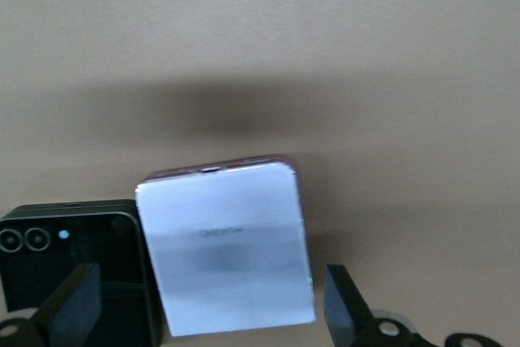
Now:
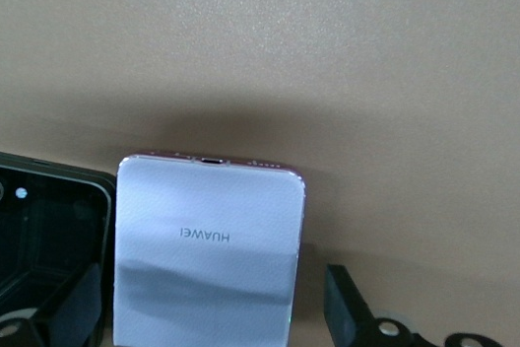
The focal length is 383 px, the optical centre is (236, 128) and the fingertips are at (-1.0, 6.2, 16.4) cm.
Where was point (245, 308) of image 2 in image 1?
[270, 282]
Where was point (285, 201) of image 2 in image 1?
[279, 188]
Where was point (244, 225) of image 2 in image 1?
[251, 216]
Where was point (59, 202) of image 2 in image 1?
[96, 233]
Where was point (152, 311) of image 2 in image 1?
[195, 302]
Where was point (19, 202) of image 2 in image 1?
[64, 242]
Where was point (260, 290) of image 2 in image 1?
[278, 265]
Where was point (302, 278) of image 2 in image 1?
[319, 245]
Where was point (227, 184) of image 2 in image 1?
[228, 186]
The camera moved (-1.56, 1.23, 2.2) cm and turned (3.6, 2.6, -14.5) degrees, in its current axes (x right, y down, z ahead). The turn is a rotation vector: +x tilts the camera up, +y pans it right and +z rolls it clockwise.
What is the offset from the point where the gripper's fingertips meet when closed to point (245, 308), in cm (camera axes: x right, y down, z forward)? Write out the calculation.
Same point in image 1: (270, 282)
Lens distortion: small
Corrected for the turn = (270, 282) rotated by (-3.6, -2.6, 14.5) degrees = (210, 312)
Disparity in x = 210 − 245 = -35 px
Pixels from centre = 210 − 236 = -26 px
Depth = (focal length × move right − pixels from centre × move ahead) ÷ disparity = (383 × (-1.56) − (-26) × 2.2) ÷ (-35) = (-597.48 − (-57.2)) ÷ (-35) = -540.28 ÷ (-35) = 15.4 cm
Right of the camera = (x − centre x) × depth ÷ focal length = (245 − 236) × 15.4 ÷ 383 = 0.4 cm
Down from the camera = (y − centre y) × depth ÷ focal length = (308 − 128) × 15.4 ÷ 383 = 7.2 cm
From the fingertips = (right, down, depth) − fingertips = (0.4, 7.2, 15.4) − (-1.0, 6.2, 16.4) = (1.4, 1.0, -1.0) cm
Between the fingers? yes
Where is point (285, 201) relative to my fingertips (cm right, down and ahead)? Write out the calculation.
Same point in image 1: (279, 188)
Lens distortion: small
Corrected for the turn = (279, 188) rotated by (-3.6, -2.6, 14.5) degrees = (243, 219)
Disparity in x = 243 − 285 = -42 px
Pixels from centre = 243 − 236 = 7 px
Depth = (focal length × move right − pixels from centre × move ahead) ÷ disparity = (383 × (-1.56) − 7 × 2.2) ÷ (-42) = (-597.48 − 15.4) ÷ (-42) = -612.88 ÷ (-42) = 14.6 cm
Right of the camera = (x − centre x) × depth ÷ focal length = (285 − 236) × 14.6 ÷ 383 = 1.9 cm
Down from the camera = (y − centre y) × depth ÷ focal length = (201 − 128) × 14.6 ÷ 383 = 2.8 cm
From the fingertips = (right, down, depth) − fingertips = (1.9, 2.8, 14.6) − (-1.0, 6.2, 16.4) = (2.9, -3.4, -1.8) cm
Between the fingers? no
